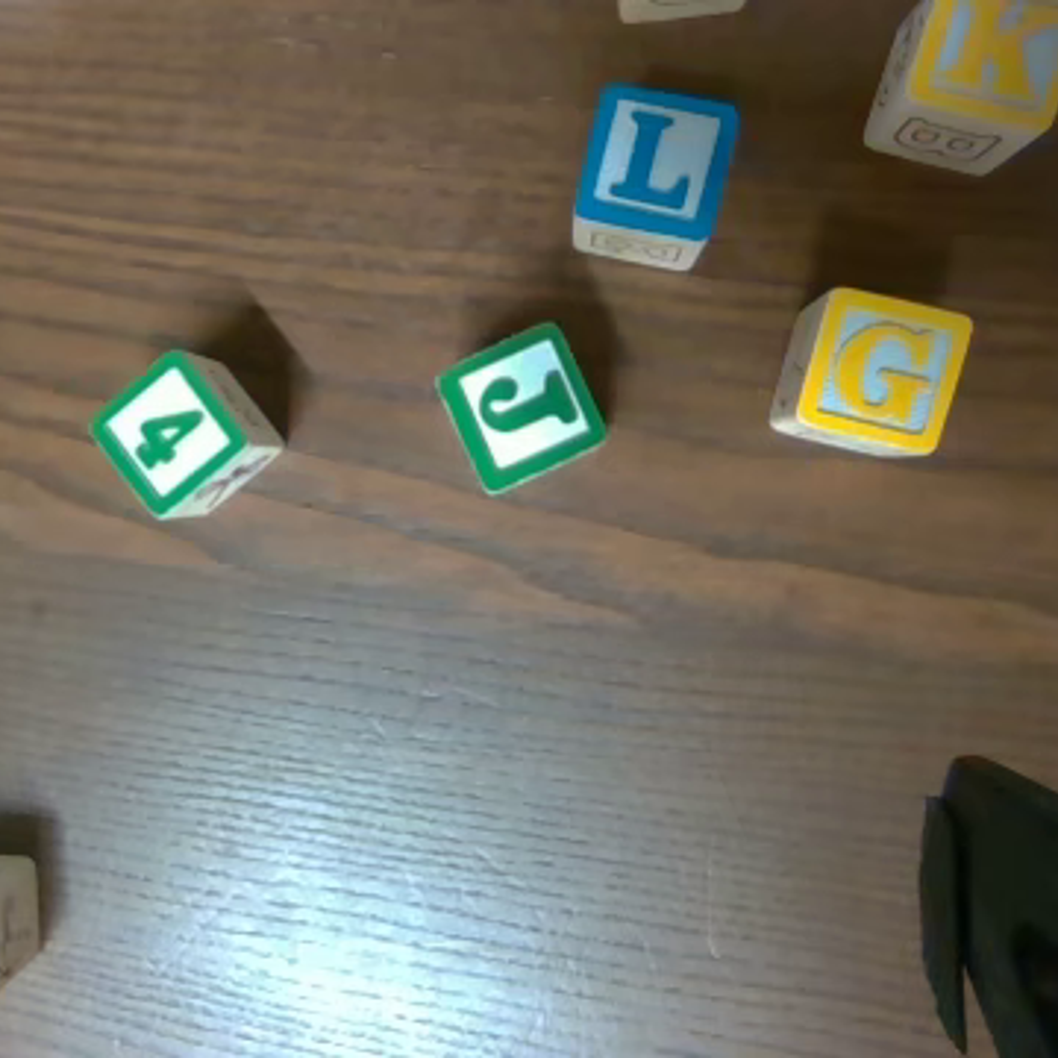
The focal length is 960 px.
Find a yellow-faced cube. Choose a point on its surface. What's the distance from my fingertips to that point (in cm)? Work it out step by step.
Where the fingertips would meet: pixel (417, 875), depth ≈ 9.5 cm
Yellow-faced cube: pixel (877, 351), depth ≈ 20.4 cm
Forward = object depth − fingertip depth = 20.4 − 9.5 = 10.9 cm
Right of the fingertips ≈ 9.9 cm
Down from the fingertips ≈ -7.2 cm
Total distance = √(forward² + right² + down²) = √(10.9² + 9.9² + (-7.2)²) = 16.4 cm
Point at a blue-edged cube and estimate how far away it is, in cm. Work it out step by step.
Position in the image: (653, 180)
Edges: (588, 161), (722, 194)
Size in pixels = √((722 − 588)² + (194 − 161)²) = 138 px
True size ≈ 3.0 cm
Distance from the camera = focal length × true size / size in pixels = 960 × 3.0 / 138 = 20.9 cm
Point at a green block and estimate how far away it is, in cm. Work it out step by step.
Position in the image: (518, 398)
Edges: (492, 346), (551, 471)
Size in pixels = √((551 − 492)² + (471 − 346)²) = 138 px
True size ≈ 3.1 cm
Distance from the camera = focal length × true size / size in pixels = 960 × 3.1 / 138 = 21.6 cm
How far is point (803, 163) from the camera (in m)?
0.235
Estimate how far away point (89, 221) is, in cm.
26.1
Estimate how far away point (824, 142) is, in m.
0.235
